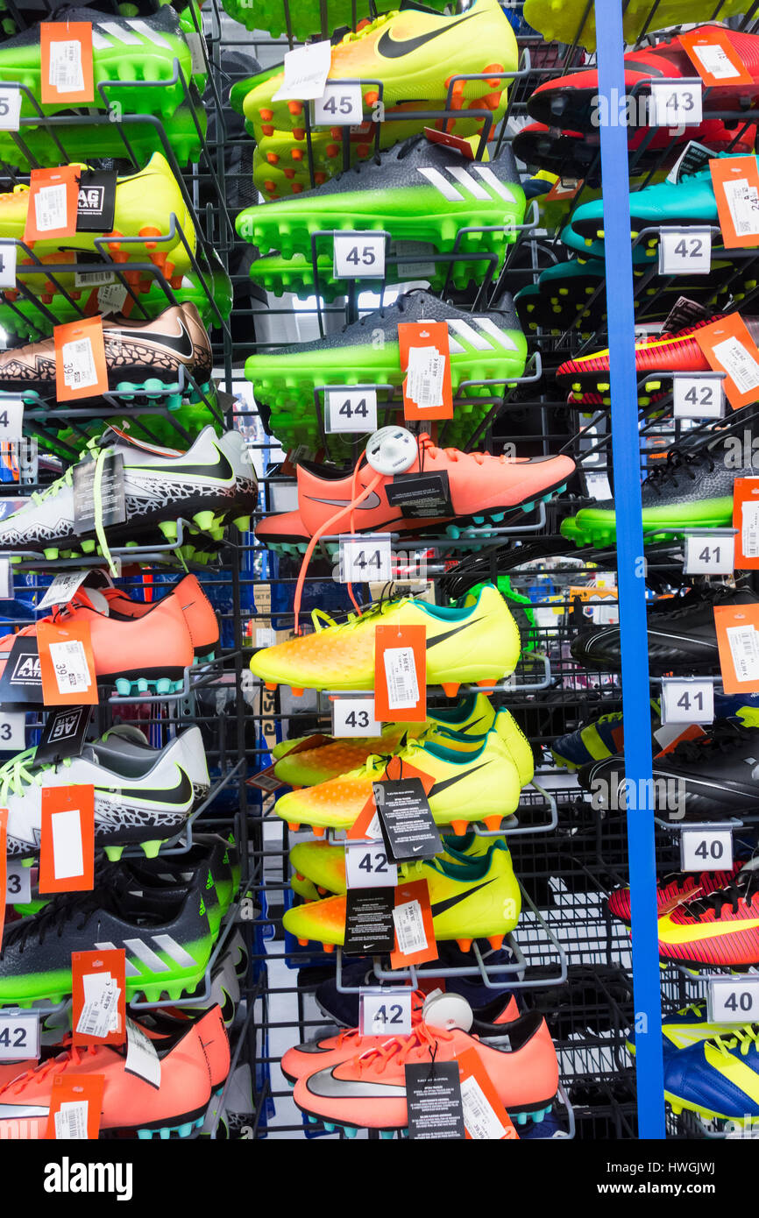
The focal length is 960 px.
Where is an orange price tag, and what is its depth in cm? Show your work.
Pixel: (67, 839)
Endpoints: (65, 892), (69, 787)
Size in pixels = √((69 − 65)² + (892 − 787)²) = 105 px
Actual size ≈ 9.2 cm
Distance = focal length × actual size ÷ size in pixels = 960 × 9.2 ÷ 105 = 84.1 cm
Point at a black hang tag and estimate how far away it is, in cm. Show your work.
Pixel: (406, 820)
Endpoints: (391, 778), (421, 858)
Size in pixels = √((421 − 391)² + (858 − 778)²) = 85 px
Actual size ≈ 7.4 cm
Distance = focal length × actual size ÷ size in pixels = 960 × 7.4 ÷ 85 = 83.6 cm
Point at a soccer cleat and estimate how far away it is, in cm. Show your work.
Pixel: (380, 515)
Endpoints: (256, 525), (573, 471)
Size in pixels = √((573 − 256)² + (525 − 471)²) = 322 px
Actual size ≈ 30.5 cm
Distance = focal length × actual size ÷ size in pixels = 960 × 30.5 ÷ 322 = 90.9 cm
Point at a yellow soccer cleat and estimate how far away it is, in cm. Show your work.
Pixel: (352, 646)
Endpoints: (250, 662), (518, 633)
Size in pixels = √((518 − 250)² + (662 − 633)²) = 270 px
Actual size ≈ 25.4 cm
Distance = focal length × actual size ÷ size in pixels = 960 × 25.4 ÷ 270 = 90.3 cm
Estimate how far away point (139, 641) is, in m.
0.884
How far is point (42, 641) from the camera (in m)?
0.874
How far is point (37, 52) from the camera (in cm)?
88.2
